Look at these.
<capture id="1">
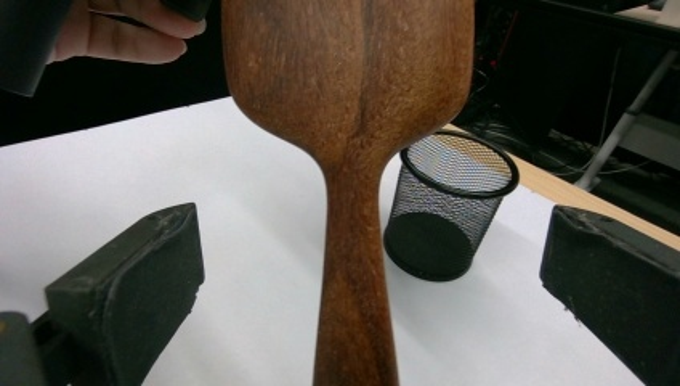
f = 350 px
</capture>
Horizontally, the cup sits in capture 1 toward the right.
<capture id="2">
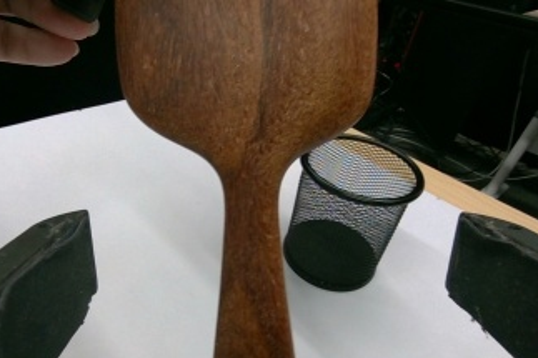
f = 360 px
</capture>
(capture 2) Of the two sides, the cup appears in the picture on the right.
